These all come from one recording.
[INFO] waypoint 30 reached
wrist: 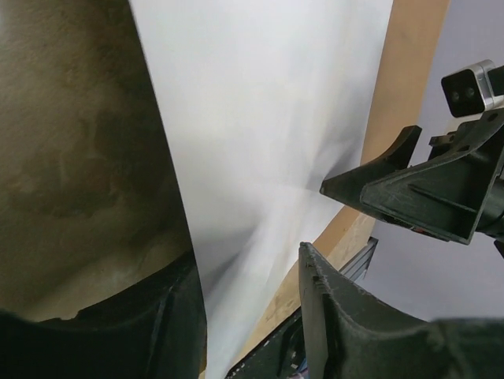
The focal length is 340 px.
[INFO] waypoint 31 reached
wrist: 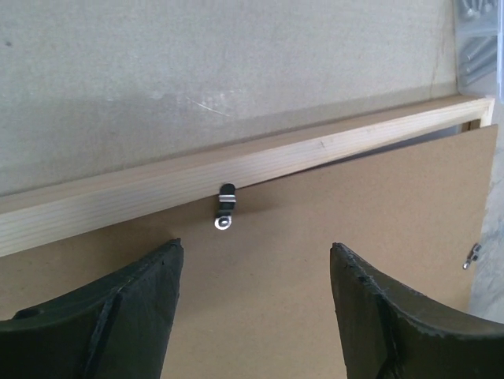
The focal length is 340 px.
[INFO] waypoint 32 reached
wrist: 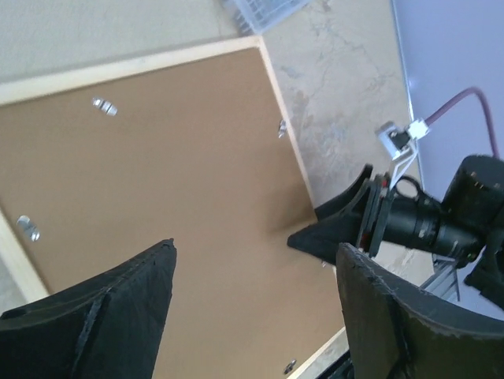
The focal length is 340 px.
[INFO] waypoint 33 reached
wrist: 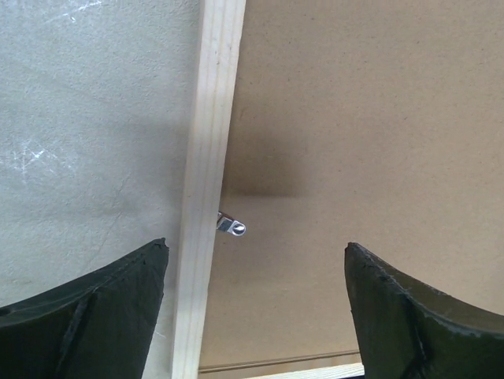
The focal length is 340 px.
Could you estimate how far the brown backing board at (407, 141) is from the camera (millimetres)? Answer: ~181 millimeters
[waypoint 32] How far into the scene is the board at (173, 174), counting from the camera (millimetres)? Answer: ~380 millimeters
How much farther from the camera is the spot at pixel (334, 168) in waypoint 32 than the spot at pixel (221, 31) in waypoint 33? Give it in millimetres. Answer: 391 millimeters
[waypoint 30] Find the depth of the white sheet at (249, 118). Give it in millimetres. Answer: ~166 millimeters
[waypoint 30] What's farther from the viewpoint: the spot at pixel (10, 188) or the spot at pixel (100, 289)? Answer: the spot at pixel (100, 289)
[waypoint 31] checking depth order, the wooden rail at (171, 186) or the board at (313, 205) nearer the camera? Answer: the wooden rail
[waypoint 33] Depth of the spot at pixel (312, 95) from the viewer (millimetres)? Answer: ~160 millimeters
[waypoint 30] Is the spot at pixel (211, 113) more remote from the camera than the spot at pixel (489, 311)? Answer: no
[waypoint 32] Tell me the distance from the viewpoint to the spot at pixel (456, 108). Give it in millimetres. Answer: ~636 millimeters
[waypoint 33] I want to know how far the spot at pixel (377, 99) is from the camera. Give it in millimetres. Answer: ~167 millimeters
